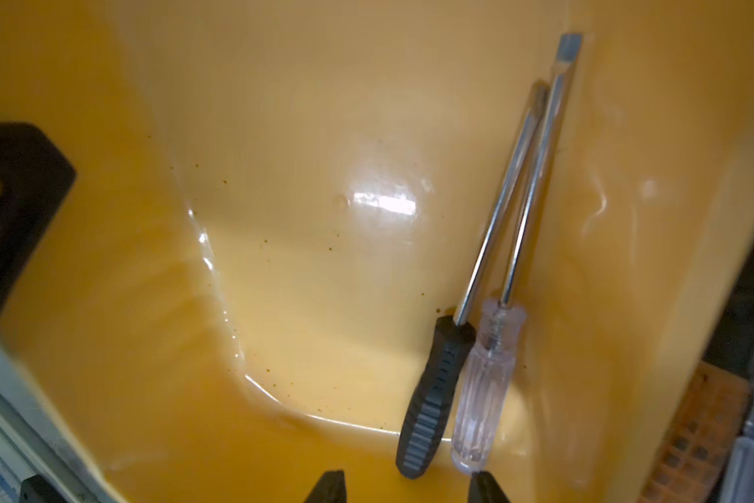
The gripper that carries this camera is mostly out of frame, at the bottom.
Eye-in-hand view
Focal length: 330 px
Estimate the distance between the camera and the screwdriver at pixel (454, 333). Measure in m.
0.121
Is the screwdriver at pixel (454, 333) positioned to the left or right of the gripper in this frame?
right
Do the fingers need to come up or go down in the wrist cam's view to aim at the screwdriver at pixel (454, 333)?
up
